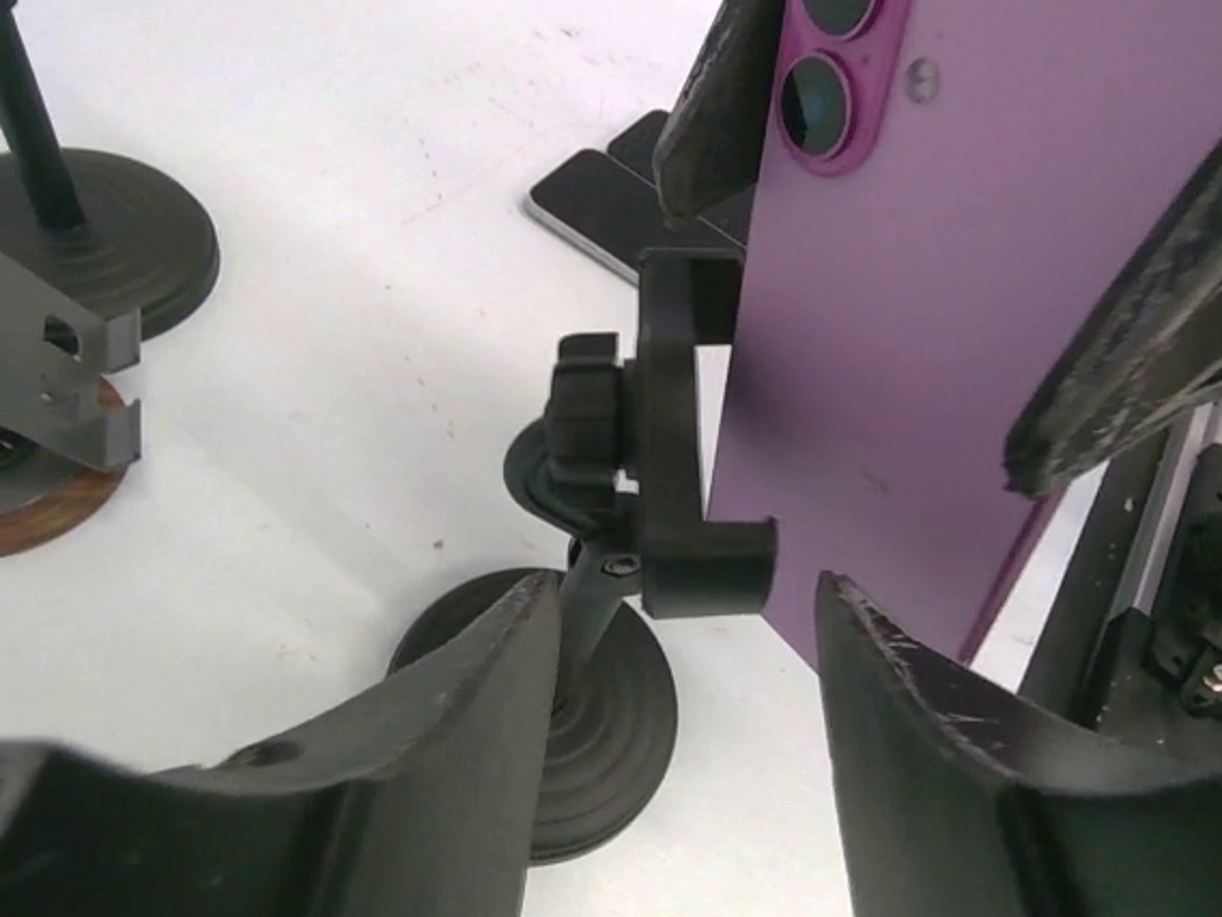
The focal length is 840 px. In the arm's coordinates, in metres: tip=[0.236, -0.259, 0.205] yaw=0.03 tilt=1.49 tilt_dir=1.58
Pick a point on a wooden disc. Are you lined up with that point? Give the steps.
Wooden disc: at (26, 528)
Where the gripper would land if lowered straight down: (685, 575)
Gap right in the image ≈ -0.192 m
Gap up in the image ≈ 0.085 m
Image right, in the arm's axes = (cos(yaw), sin(yaw)) = (cos(0.03), sin(0.03)) = (1.000, 0.030)
Image up, in the arm's axes = (-sin(yaw), cos(yaw)) = (-0.030, 1.000)
Move = gap right * image right + gap up * image up = -0.192 * (1.000, 0.030) + 0.085 * (-0.030, 1.000) = (-0.195, 0.079) m
Goal = tip + move = (0.236, -0.259) + (-0.195, 0.079) = (0.041, -0.180) m
Distance to move = sqrt((-0.195)^2 + 0.079^2) = 0.210 m
Lined up (within 0.02 m)? 0.210 >= 0.02, so no
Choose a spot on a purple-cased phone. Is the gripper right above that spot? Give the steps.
Purple-cased phone: at (992, 119)
Where the gripper would land if lowered straight down: (685, 575)
Gap right in the image ≈ 0.018 m
Gap up in the image ≈ 0.029 m
Image right, in the arm's axes = (cos(yaw), sin(yaw)) = (cos(0.03), sin(0.03)) = (1.000, 0.030)
Image up, in the arm's axes = (-sin(yaw), cos(yaw)) = (-0.030, 1.000)
Move = gap right * image right + gap up * image up = 0.018 * (1.000, 0.030) + 0.029 * (-0.030, 1.000) = (0.017, 0.030) m
Goal = tip + move = (0.236, -0.259) + (0.017, 0.030) = (0.253, -0.229) m
Distance to move = sqrt(0.017^2 + 0.030^2) = 0.034 m
Lined up (within 0.02 m)? 0.034 >= 0.02, so no
